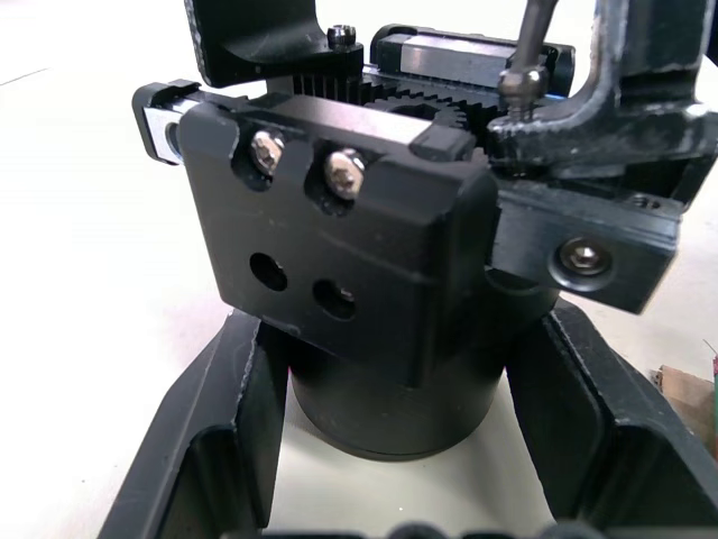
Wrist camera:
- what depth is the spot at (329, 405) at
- 8.2 cm
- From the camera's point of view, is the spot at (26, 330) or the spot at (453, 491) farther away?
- The spot at (26, 330)
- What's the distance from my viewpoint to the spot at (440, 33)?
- 8.0 cm
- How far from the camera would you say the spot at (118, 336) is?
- 11.1 cm
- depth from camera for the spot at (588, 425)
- 6.1 cm
